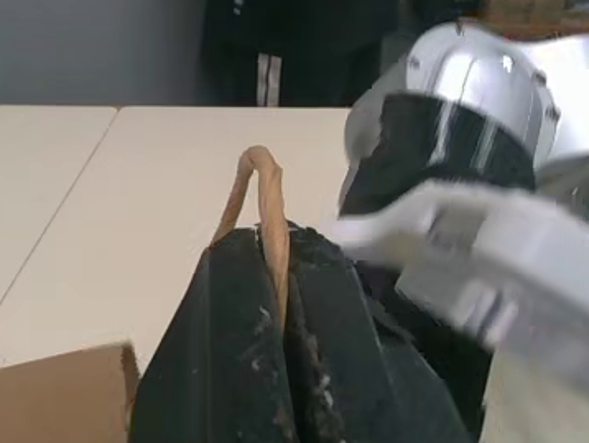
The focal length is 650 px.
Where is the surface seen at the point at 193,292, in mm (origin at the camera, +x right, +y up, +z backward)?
(-12, -8, -74)

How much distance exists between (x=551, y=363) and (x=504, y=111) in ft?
0.37

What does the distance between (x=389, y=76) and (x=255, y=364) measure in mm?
201

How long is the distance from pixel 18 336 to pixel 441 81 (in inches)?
11.64

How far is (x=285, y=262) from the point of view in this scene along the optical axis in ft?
0.25

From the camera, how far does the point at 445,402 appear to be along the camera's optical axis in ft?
0.21

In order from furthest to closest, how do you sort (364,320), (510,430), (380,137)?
(510,430) > (380,137) > (364,320)

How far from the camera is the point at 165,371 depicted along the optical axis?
0.07 m

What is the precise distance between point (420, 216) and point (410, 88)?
100mm

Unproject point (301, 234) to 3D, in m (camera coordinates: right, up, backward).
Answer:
(0.001, -0.002, -0.088)

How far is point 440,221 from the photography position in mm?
125

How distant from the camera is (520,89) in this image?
0.724 ft

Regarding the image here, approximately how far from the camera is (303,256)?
0.08m

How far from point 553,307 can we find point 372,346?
0.183 feet

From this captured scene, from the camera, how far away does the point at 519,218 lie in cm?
11.0

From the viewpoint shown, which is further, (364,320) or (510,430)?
(510,430)

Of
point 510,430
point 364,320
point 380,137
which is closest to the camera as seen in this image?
point 364,320

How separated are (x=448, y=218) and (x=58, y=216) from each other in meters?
0.43

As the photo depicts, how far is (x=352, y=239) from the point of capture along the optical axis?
0.17 metres

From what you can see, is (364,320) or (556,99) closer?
(364,320)

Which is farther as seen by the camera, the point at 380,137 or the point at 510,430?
the point at 510,430

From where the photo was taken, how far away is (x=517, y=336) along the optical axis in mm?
116

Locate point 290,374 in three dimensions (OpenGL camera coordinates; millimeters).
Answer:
(-1, -15, -66)
